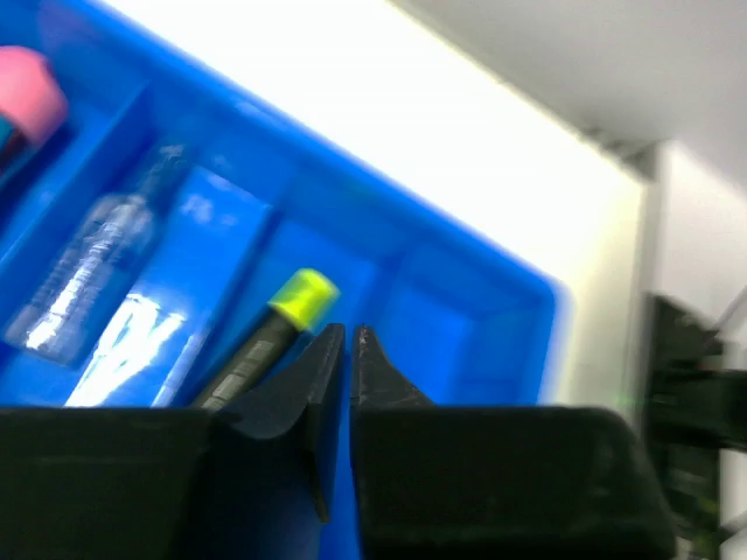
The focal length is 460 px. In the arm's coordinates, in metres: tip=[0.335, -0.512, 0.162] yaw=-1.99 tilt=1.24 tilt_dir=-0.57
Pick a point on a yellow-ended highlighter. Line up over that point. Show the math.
Yellow-ended highlighter: at (270, 337)
Where the gripper would land: (260, 382)
Error right in the picture ≈ 0.000 m
Error up in the picture ≈ 0.024 m
Picture right, in the arm's axes = (cos(yaw), sin(yaw)) = (cos(-1.99), sin(-1.99)) = (-0.407, -0.913)
Picture up, in the arm's axes = (-sin(yaw), cos(yaw)) = (0.913, -0.407)
Move = error right · picture right + error up · picture up = 0.000 · (-0.407, -0.913) + 0.024 · (0.913, -0.407) = (0.022, -0.010) m
Target = tip + move = (0.335, -0.512) + (0.022, -0.010) = (0.357, -0.522) m
Length of the move = √(0.022² + (-0.010)²) = 0.024 m
Lined up to begin with (within 0.02 m)? 0.024 ≥ 0.02, so no
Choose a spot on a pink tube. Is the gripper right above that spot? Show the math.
Pink tube: at (30, 99)
Where the gripper would land: (260, 382)
Error right in the picture ≈ -0.133 m
Error up in the picture ≈ 0.129 m
Picture right, in the arm's axes = (cos(yaw), sin(yaw)) = (cos(-1.99), sin(-1.99)) = (-0.407, -0.913)
Picture up, in the arm's axes = (-sin(yaw), cos(yaw)) = (0.913, -0.407)
Move = error right · picture right + error up · picture up = -0.133 · (-0.407, -0.913) + 0.129 · (0.913, -0.407) = (0.172, 0.069) m
Target = tip + move = (0.335, -0.512) + (0.172, 0.069) = (0.507, -0.443) m
Length of the move = √(0.172² + 0.069²) = 0.185 m
Lined up (within 0.02 m)? 0.185 ≥ 0.02, so no
